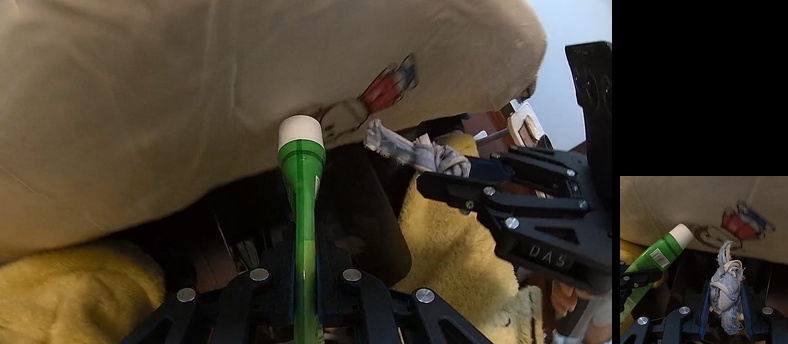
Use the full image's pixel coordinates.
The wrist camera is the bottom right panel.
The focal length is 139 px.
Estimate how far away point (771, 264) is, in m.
0.255
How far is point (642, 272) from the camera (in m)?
0.132
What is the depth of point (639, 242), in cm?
28.6
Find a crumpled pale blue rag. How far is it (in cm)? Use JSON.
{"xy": [726, 294], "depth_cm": 9.9}
